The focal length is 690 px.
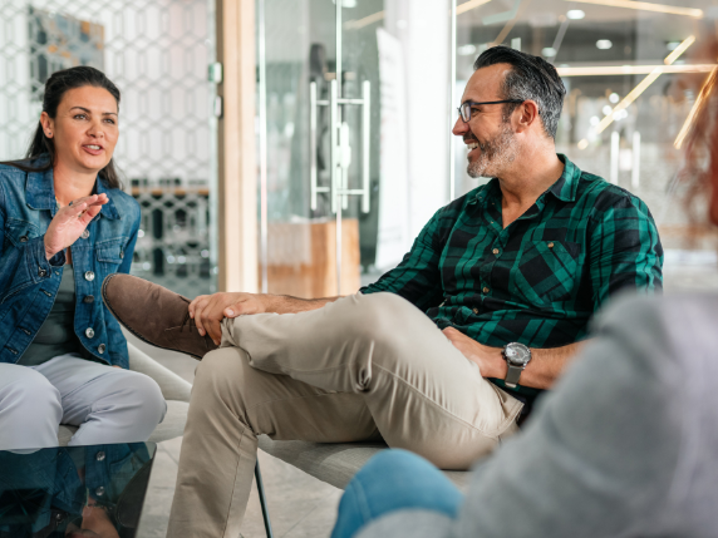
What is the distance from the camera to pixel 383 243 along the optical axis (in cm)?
348

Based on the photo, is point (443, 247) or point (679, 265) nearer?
point (443, 247)

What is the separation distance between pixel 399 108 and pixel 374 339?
2422 millimetres

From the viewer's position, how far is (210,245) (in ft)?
14.4

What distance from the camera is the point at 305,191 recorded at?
3691 millimetres

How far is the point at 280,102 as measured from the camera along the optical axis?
368cm

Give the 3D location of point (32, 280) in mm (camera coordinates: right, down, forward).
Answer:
(-734, 25, 1576)

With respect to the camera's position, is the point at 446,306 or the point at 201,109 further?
the point at 201,109

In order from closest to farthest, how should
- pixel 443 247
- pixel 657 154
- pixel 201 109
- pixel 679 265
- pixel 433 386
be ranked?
pixel 433 386, pixel 443 247, pixel 679 265, pixel 657 154, pixel 201 109

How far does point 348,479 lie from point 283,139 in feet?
8.90

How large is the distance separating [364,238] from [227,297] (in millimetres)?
2093

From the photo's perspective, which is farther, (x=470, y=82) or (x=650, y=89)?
(x=650, y=89)

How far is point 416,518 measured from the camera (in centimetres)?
60

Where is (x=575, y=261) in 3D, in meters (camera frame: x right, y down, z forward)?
(0.46, -0.02, 1.44)

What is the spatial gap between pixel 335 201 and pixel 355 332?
97.4 inches

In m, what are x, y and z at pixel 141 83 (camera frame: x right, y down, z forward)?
(-1.30, -1.11, 4.16)

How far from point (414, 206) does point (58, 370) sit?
202cm

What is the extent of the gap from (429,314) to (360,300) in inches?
22.2

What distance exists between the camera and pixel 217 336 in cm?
146

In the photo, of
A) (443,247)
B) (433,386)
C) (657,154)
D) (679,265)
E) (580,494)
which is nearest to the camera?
(580,494)

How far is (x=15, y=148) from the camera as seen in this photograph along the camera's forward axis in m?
4.09

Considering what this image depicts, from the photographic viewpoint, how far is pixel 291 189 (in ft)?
12.2

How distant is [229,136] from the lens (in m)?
3.48
